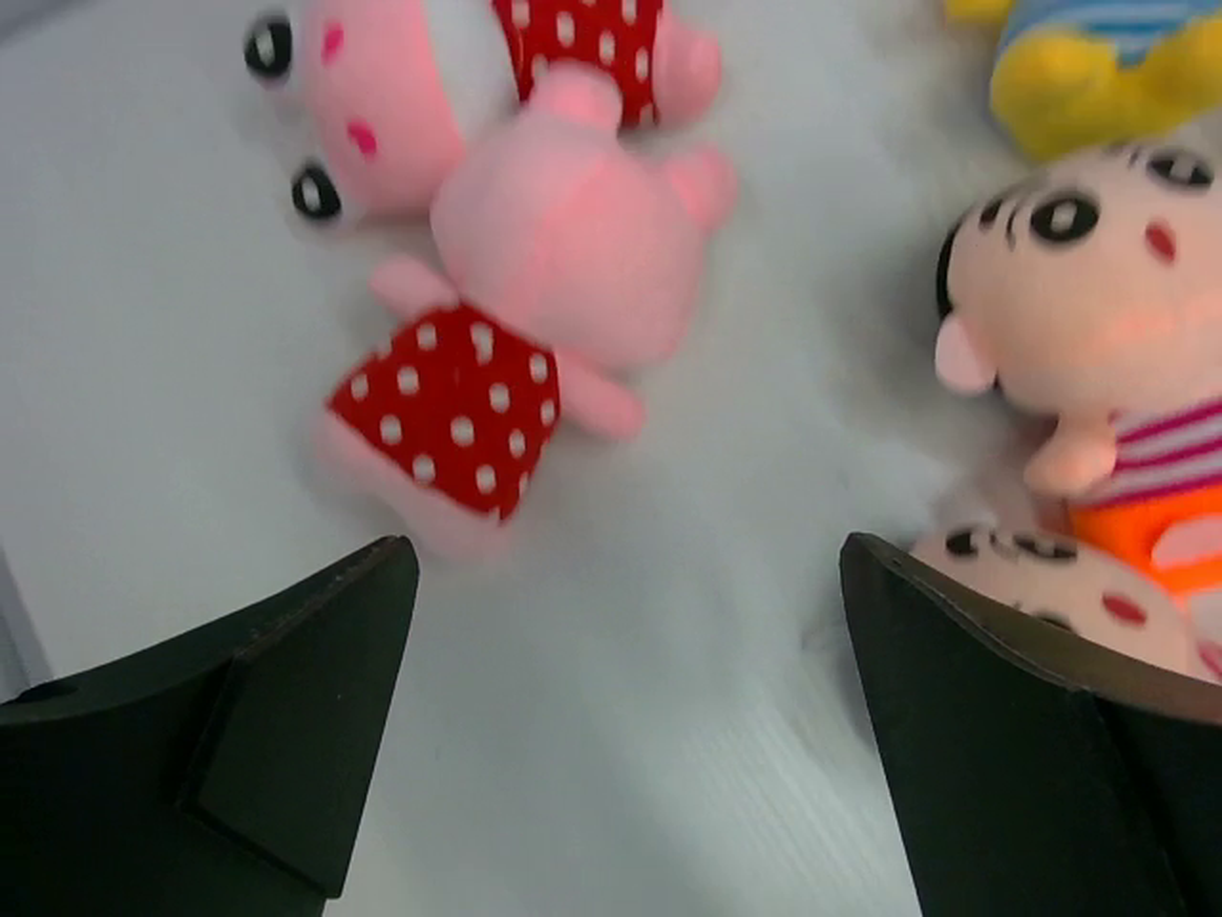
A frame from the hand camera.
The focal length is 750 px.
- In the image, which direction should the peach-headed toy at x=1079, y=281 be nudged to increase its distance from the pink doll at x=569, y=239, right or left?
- Right.
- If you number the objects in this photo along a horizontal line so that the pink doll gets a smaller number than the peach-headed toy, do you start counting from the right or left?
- Left.
